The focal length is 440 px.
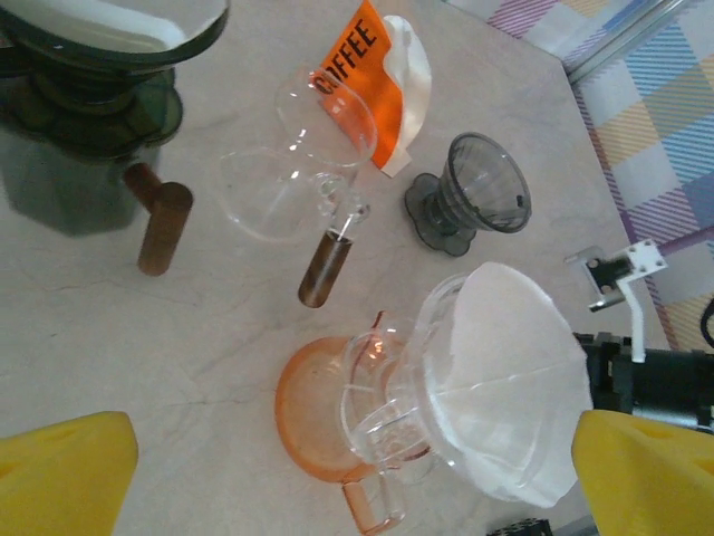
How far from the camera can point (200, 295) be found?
31.5 centimetres

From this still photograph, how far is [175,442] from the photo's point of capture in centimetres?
27.3

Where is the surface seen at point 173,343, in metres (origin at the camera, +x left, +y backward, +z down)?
(0.119, -0.294, 0.050)

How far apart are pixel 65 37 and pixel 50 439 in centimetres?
13.9

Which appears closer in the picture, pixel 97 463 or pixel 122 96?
pixel 97 463

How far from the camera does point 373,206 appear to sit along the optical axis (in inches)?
17.16

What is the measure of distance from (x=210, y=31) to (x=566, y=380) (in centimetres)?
21.1

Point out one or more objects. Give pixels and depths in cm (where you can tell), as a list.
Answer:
- orange glass cup [310, 408]
- clear dripper [385, 419]
- white paper coffee filter [508, 385]: 17.7 cm

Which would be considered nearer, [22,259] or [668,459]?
[668,459]

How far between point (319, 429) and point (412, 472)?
0.294ft

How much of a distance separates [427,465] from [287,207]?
0.809 ft

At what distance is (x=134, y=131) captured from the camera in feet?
0.746

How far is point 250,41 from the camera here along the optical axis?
428mm

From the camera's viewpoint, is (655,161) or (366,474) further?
(655,161)

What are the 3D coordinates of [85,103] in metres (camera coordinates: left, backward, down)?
(0.131, -0.214, -0.082)

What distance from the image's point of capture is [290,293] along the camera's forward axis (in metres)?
0.353

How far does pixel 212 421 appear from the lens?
0.289m

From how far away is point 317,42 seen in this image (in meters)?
0.479
